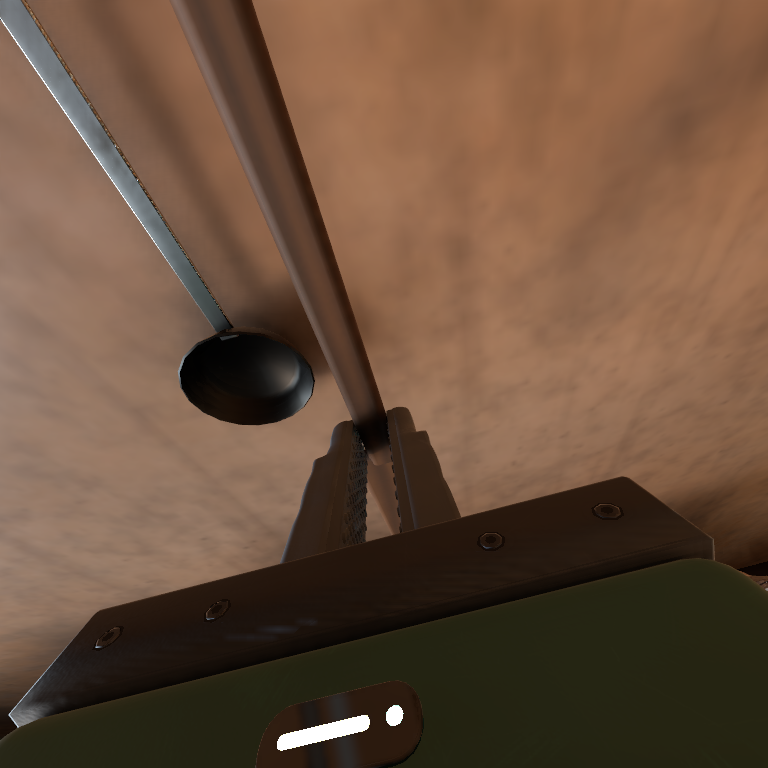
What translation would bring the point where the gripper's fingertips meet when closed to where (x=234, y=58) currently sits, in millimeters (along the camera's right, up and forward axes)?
(-29, 97, -105)

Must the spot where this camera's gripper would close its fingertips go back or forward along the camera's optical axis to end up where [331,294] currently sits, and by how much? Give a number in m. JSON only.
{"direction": "back", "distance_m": 0.062}

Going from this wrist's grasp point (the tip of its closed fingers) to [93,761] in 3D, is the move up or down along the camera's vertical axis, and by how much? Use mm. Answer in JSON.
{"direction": "down", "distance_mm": 21}

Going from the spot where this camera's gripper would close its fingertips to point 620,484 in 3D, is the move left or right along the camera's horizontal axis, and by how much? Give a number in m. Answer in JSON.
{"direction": "right", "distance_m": 0.048}

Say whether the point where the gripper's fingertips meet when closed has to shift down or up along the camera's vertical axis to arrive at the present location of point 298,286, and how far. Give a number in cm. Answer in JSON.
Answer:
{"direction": "up", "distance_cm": 5.8}

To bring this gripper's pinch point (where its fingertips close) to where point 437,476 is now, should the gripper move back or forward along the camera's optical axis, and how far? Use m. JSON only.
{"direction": "back", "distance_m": 0.075}

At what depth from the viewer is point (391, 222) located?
26.4cm

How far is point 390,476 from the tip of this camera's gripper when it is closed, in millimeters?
36

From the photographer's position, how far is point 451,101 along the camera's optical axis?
22.1 cm

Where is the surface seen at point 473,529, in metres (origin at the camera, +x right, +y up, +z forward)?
(0.017, -0.027, 0.067)

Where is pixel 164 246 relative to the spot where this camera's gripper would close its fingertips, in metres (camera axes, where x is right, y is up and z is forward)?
(-0.133, 0.112, 0.043)

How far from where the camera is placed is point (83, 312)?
27.1 centimetres

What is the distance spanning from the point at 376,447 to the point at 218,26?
155mm

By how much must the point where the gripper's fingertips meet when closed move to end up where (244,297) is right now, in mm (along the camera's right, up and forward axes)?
(-106, 94, 101)

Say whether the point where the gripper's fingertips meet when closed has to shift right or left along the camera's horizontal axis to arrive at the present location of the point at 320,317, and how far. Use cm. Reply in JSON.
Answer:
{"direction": "left", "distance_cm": 1.8}

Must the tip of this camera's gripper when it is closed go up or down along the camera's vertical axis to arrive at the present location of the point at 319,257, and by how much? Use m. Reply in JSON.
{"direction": "up", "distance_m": 0.065}

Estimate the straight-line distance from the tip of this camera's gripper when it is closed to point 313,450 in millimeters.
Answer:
269

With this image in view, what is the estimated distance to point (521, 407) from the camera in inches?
17.63
